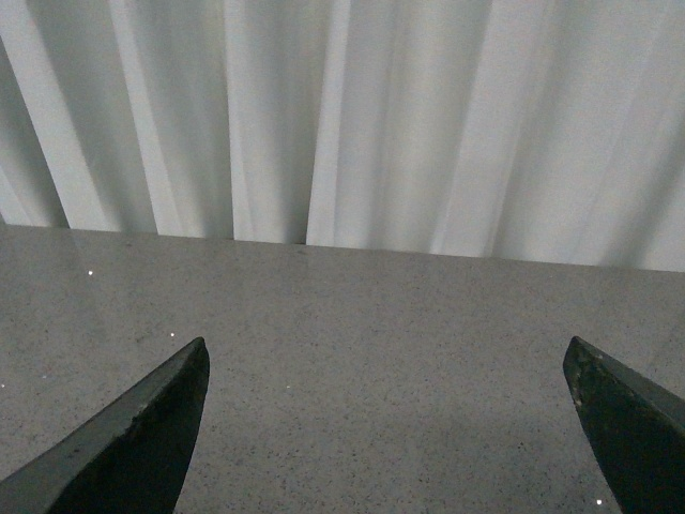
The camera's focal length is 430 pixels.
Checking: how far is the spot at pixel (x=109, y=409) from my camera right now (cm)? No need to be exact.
Around 7 cm

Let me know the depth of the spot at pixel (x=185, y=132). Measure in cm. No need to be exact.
Around 62 cm

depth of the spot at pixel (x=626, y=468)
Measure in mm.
Around 81 mm

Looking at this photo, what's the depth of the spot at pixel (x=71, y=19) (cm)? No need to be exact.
Around 56 cm

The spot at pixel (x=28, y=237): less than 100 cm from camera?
Yes

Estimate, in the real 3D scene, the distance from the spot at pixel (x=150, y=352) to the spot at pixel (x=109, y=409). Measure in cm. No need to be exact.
Around 45 cm

